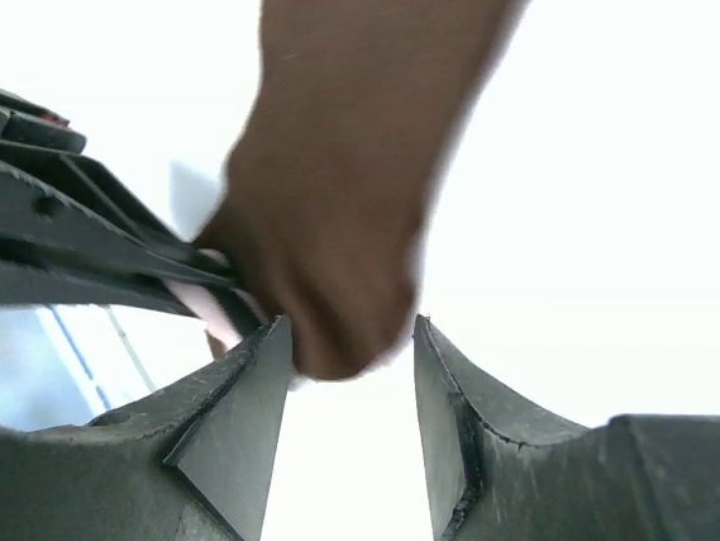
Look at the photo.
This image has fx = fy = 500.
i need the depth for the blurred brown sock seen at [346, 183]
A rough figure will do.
about 17 cm
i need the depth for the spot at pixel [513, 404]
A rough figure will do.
about 8 cm
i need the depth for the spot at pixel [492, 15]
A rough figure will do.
about 13 cm
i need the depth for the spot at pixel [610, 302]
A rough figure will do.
about 13 cm
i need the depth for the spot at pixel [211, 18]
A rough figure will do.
about 19 cm
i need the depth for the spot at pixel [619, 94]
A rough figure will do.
about 12 cm
